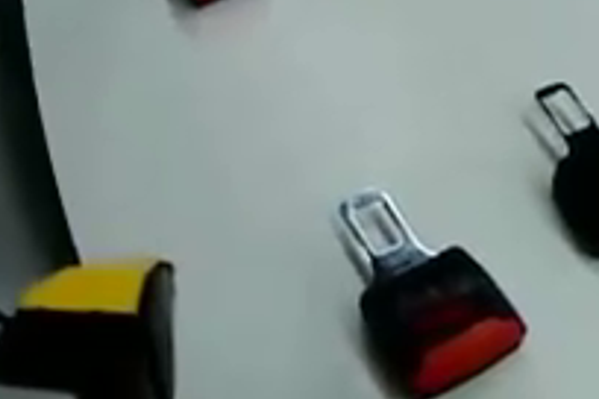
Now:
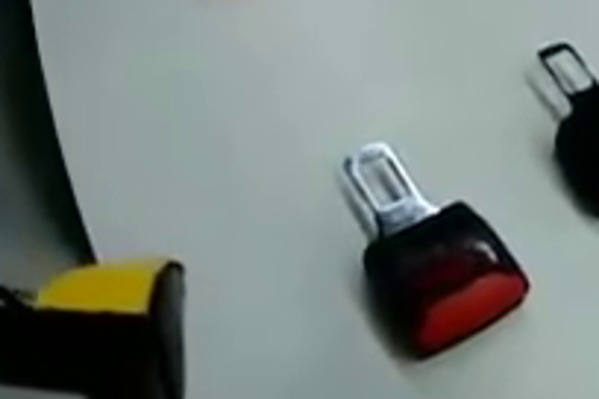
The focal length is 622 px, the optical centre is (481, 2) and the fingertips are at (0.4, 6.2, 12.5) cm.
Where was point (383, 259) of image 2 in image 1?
[380, 303]
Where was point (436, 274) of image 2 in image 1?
[433, 317]
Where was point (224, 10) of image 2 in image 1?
[220, 51]
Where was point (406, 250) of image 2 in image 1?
[404, 294]
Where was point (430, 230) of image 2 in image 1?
[426, 274]
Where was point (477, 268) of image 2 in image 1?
[474, 312]
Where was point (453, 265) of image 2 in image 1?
[450, 309]
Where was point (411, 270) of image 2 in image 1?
[409, 314]
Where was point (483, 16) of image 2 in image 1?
[479, 51]
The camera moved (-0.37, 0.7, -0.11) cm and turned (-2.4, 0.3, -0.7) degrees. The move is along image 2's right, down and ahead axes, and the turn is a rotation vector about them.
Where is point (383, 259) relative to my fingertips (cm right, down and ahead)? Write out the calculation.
Same point in image 1: (380, 303)
Lens distortion: too large to triangulate
Depth ~ 21.1 cm
Right of the camera ~ -3.6 cm
Down from the camera ~ 9.4 cm
From the fingertips = (right, down, depth) - fingertips = (-3.6, 9.4, 21.1) - (0.4, 6.2, 12.5) = (-4.0, 3.2, 8.6) cm
Is that point where the fingertips would close? no
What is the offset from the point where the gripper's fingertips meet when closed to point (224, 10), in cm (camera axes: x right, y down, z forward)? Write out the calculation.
Same point in image 1: (220, 51)
Lens distortion: too large to triangulate
Depth ~ 30.9 cm
Right of the camera ~ -13.6 cm
Down from the camera ~ 0.4 cm
From the fingertips = (right, down, depth) - fingertips = (-13.6, 0.4, 30.9) - (0.4, 6.2, 12.5) = (-14.0, -5.8, 18.4) cm
Is that point where the fingertips would close? no
